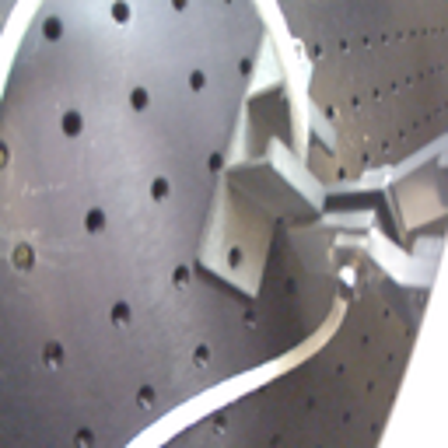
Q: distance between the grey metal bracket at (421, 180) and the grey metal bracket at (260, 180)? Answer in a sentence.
They're about 5.3 centimeters apart.

